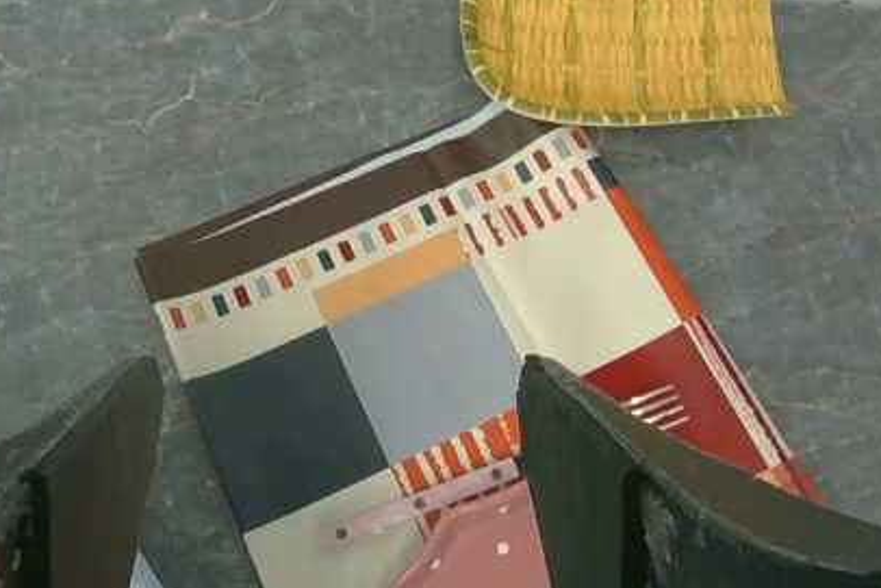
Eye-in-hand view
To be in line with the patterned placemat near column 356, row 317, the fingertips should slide 8mm to the right.
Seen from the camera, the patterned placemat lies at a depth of 517mm.
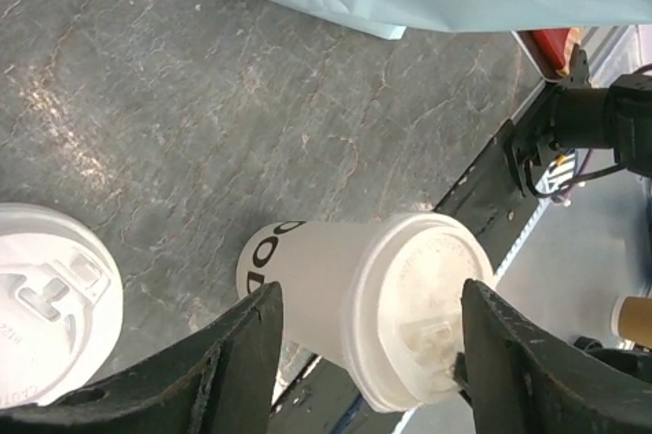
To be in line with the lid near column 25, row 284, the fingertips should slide 136mm to the left.
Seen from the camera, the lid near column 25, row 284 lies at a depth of 209mm.
